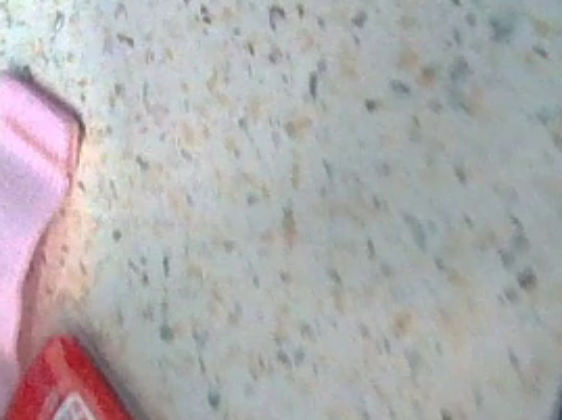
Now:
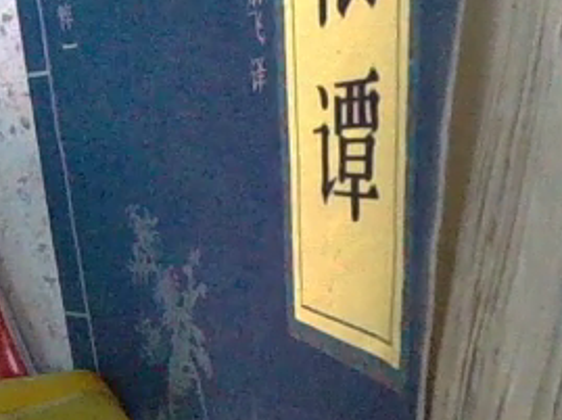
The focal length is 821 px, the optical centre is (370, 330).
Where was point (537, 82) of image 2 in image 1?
out of view
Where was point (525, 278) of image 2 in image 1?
out of view
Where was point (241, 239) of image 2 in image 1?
out of view
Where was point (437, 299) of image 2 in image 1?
out of view
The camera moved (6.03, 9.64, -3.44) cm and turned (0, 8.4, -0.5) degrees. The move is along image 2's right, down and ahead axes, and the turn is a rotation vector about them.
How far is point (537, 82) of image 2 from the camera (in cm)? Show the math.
In image 1: out of view, so can't triangulate
Depth by eye ≈ 7.9 cm
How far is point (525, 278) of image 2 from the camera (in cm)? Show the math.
In image 1: out of view, so can't triangulate
Depth by eye ≈ 8.3 cm
